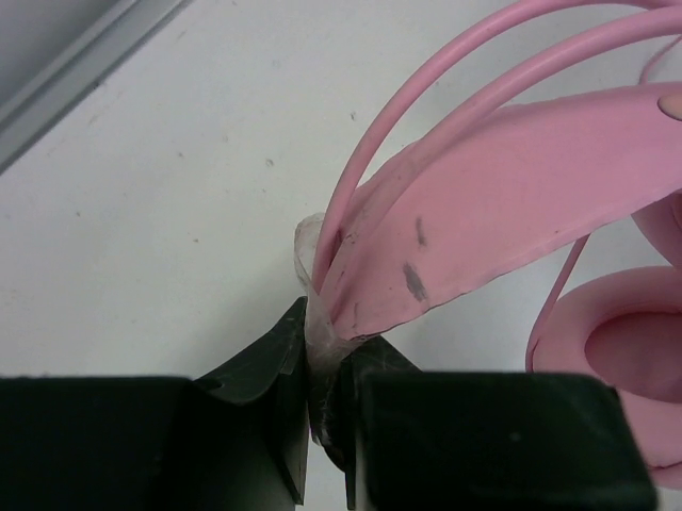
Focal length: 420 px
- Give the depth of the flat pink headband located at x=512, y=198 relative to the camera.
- It's about 10 centimetres away.
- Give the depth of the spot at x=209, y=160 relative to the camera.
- It's about 38 centimetres away.
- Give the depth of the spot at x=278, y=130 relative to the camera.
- It's about 39 centimetres away.
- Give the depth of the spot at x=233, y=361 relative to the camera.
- It's about 9 centimetres away.
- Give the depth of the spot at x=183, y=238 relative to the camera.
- It's about 38 centimetres away.
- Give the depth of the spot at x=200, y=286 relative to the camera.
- It's about 38 centimetres away.
